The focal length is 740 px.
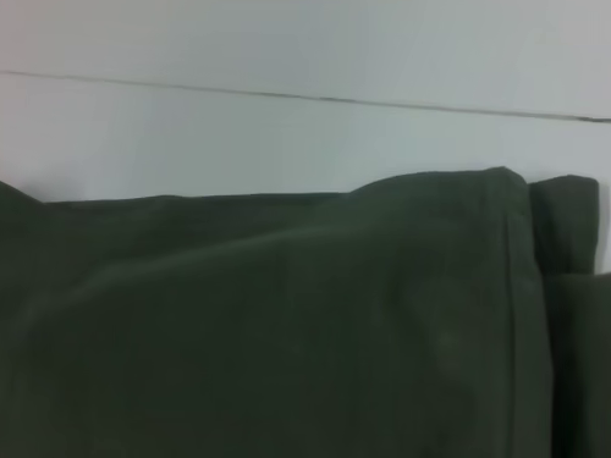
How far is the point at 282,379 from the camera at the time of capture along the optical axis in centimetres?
25.7

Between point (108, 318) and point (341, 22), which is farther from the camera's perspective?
point (341, 22)

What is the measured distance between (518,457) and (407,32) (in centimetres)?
20.5

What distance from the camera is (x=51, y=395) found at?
0.888 ft

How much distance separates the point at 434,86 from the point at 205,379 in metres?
0.162

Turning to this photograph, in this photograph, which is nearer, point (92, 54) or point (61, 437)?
point (61, 437)

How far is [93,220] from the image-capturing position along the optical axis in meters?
0.323

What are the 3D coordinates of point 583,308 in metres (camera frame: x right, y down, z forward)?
(0.091, 0.026, 0.244)

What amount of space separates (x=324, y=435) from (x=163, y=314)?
0.257ft

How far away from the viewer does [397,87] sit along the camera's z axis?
0.332 meters

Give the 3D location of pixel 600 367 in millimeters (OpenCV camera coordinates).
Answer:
(92, 43, 232)

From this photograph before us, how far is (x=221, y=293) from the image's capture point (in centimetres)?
28.0

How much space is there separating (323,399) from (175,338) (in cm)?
6.1

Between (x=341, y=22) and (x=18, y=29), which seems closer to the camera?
(x=341, y=22)

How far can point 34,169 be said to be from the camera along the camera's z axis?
355 mm

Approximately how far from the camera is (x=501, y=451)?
227mm

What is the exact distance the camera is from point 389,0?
14.37 inches

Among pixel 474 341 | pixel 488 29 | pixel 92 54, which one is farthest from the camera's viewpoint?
pixel 92 54

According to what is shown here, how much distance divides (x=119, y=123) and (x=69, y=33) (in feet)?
0.273

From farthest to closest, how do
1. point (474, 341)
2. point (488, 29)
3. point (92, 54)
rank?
1. point (92, 54)
2. point (488, 29)
3. point (474, 341)

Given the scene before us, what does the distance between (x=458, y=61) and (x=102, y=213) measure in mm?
172

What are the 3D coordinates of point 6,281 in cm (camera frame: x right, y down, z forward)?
(-12.4, 2.2, 30.9)

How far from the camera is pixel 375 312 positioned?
0.261m
